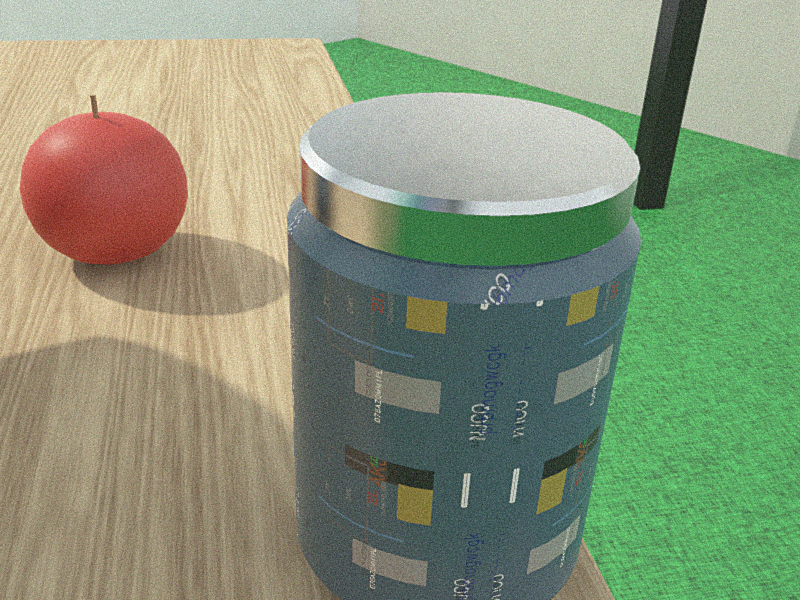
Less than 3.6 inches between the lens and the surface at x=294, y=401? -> No.
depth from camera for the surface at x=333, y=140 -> 7.6 inches.
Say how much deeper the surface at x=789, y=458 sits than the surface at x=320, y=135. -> 53.5 inches.
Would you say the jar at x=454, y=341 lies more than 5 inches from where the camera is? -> Yes.
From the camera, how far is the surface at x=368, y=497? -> 8.0 inches.
